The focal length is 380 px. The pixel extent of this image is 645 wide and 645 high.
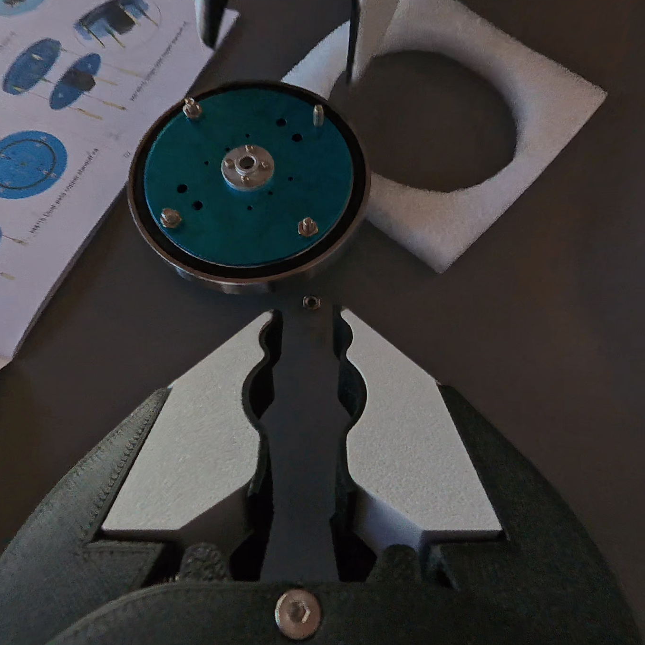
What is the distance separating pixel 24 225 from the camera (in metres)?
0.168

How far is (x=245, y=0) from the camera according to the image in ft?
0.731

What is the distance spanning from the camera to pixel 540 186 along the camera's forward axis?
7.33 inches

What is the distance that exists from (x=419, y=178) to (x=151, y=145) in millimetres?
117

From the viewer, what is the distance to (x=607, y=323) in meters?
0.163

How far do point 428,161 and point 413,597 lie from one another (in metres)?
0.183

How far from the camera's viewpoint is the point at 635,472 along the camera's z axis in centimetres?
14.2

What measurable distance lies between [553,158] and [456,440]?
0.172 m

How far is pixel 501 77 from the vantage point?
7.69 inches

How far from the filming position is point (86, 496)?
6.6cm

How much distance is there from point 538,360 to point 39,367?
200mm

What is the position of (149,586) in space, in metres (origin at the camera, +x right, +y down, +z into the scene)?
(-0.024, 0.037, 0.050)

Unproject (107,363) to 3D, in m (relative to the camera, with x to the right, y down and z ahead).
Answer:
(-0.086, 0.017, 0.150)

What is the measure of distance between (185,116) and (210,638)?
0.173m

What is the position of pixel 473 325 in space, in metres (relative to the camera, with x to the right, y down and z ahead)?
(0.062, 0.003, 0.161)

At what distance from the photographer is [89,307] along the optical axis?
0.158 m

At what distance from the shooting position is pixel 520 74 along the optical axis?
7.56 inches

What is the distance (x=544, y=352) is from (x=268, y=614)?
0.149 meters
